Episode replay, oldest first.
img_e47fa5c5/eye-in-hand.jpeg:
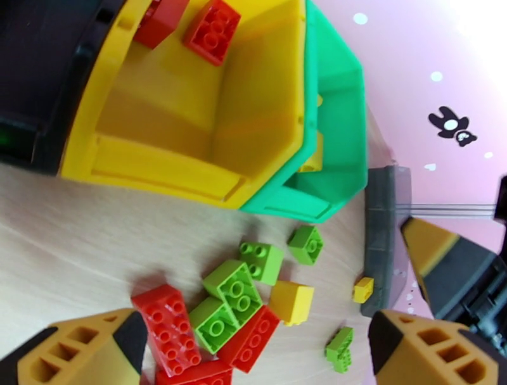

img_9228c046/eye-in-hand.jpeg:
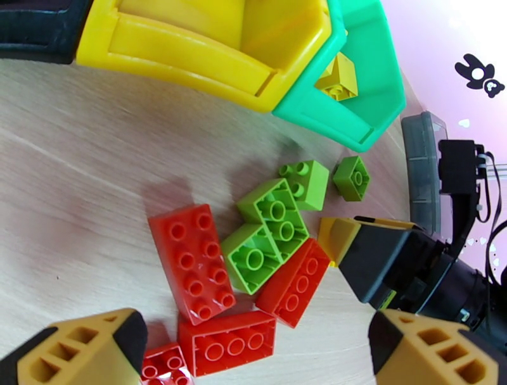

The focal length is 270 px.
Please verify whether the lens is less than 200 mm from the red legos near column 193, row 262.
Yes.

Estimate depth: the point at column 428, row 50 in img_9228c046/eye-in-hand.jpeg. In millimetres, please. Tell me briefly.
Roughly 363 mm.

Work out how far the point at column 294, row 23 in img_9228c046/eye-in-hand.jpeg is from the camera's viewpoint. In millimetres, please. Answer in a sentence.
The depth is 136 mm.

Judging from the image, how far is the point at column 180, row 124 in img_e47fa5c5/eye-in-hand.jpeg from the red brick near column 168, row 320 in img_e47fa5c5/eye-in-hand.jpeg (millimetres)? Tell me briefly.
About 134 mm, straight-line.

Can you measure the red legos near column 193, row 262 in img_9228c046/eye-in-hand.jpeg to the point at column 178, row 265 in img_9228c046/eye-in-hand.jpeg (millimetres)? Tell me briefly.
8 mm

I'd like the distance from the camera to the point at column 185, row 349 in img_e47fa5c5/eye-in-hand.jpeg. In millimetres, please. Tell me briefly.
Around 157 mm.

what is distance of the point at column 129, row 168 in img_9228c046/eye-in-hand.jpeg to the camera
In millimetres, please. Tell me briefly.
About 134 mm from the camera.

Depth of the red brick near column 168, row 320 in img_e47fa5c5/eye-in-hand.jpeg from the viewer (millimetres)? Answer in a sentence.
It's 154 mm away.

